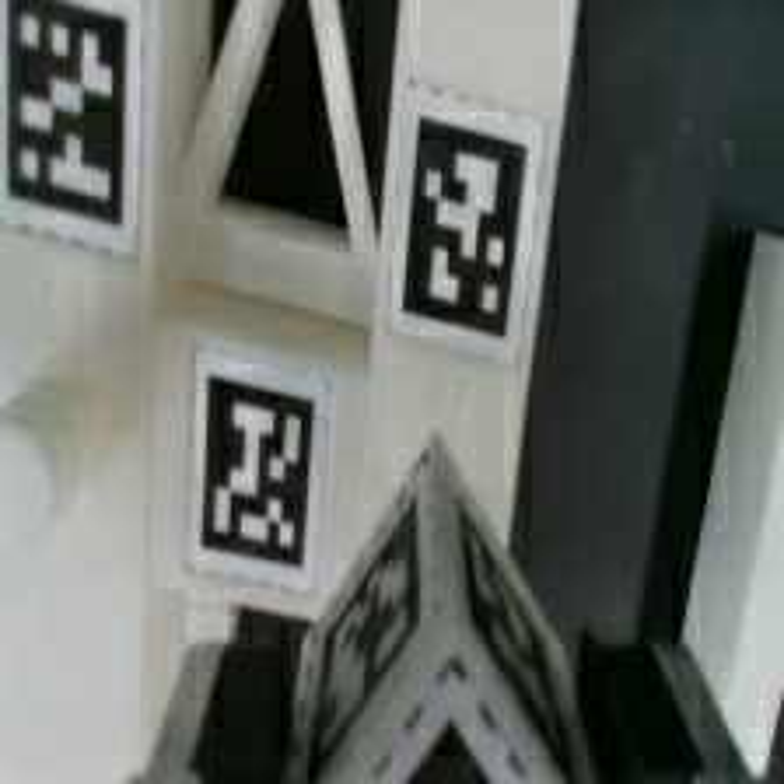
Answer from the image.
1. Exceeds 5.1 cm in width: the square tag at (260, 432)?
No.
